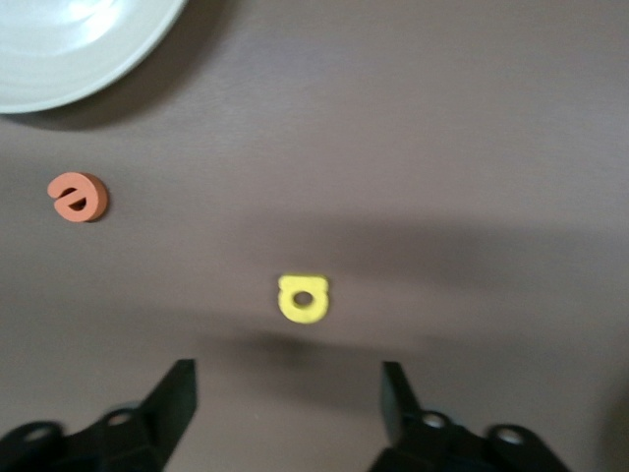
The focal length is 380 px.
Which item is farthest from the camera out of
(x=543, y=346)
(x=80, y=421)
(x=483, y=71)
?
(x=80, y=421)

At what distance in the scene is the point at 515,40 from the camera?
17.6cm

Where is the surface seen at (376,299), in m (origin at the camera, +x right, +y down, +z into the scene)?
(0.032, 0.033, 0.202)

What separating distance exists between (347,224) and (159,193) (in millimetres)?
99

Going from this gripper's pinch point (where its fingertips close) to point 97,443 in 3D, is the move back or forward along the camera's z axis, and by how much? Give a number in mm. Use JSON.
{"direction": "back", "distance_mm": 63}

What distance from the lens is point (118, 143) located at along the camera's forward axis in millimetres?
194

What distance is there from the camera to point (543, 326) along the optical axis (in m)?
0.199

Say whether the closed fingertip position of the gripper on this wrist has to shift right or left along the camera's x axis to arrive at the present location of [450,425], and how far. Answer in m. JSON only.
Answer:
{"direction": "right", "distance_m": 0.049}

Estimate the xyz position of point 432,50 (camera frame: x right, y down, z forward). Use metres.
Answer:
(0.055, -0.088, 0.179)

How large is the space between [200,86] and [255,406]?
0.175 metres

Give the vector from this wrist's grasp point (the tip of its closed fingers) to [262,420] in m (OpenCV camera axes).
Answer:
(-0.020, 0.045, 0.054)

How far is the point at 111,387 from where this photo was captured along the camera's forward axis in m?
0.219

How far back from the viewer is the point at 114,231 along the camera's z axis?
0.202m

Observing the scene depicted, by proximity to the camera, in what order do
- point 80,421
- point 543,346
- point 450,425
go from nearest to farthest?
1. point 450,425
2. point 543,346
3. point 80,421

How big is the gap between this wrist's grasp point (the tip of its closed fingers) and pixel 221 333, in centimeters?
6.3

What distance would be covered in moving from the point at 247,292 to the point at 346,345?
6.1 centimetres

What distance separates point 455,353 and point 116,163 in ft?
0.674

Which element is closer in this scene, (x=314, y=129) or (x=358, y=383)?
(x=314, y=129)

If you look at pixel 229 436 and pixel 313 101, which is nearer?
pixel 313 101

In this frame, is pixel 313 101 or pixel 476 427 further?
pixel 476 427

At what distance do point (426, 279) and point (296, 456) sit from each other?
0.128m

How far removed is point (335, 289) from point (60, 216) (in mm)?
153

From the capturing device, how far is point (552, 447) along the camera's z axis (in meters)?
0.211

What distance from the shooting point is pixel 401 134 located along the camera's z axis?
18.6cm

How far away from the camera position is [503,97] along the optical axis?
0.592 ft

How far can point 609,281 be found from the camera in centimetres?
19.3

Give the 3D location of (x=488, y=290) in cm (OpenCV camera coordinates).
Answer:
(9.0, 2.8, 19.7)
